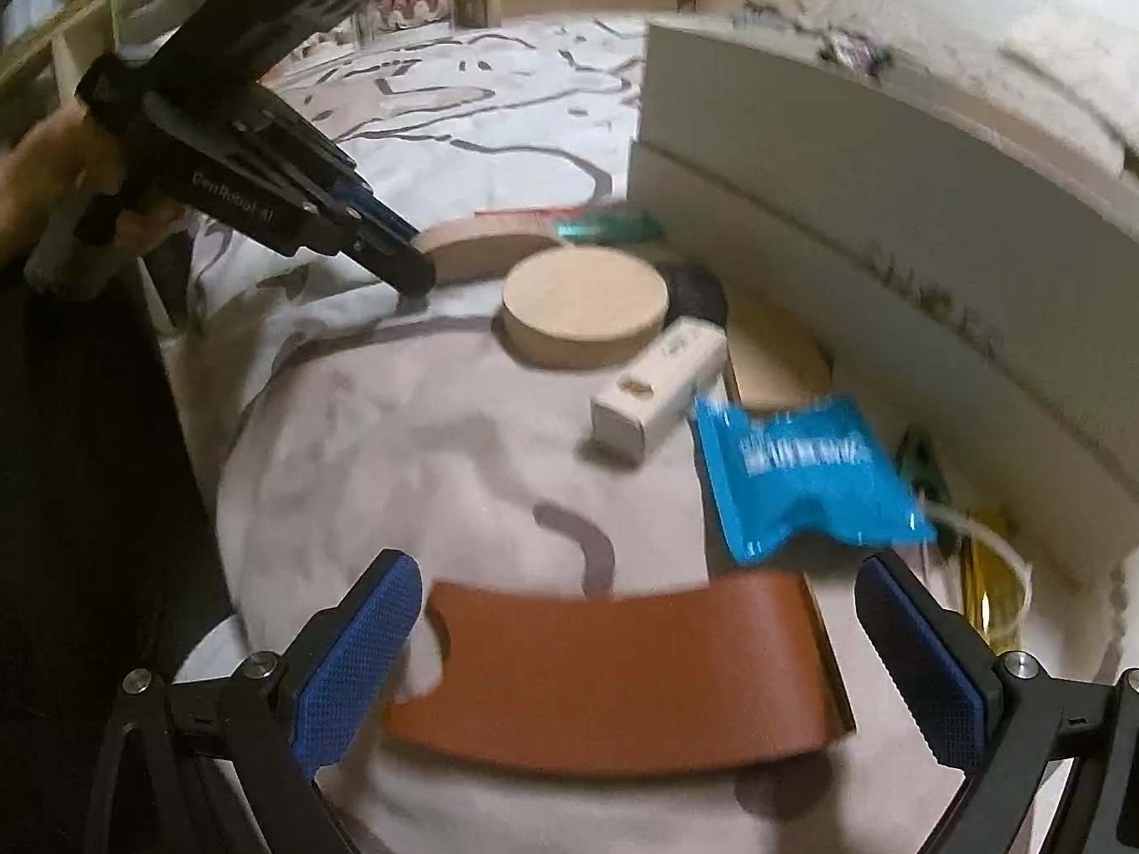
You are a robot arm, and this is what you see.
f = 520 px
Counting the blue packet at (786, 474) and the round wooden lid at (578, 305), how many lie further left in the image than the round wooden lid: none or one? -> none
If a waterline drawn on the image rose steadily from its bottom edge, which of the round wooden lid or the blue packet at (786, 474) would it reach last? -> the round wooden lid
To bring the blue packet at (786, 474) horizontally closer to the round wooden lid, is moving it leftward in the image the wrong way? -> no
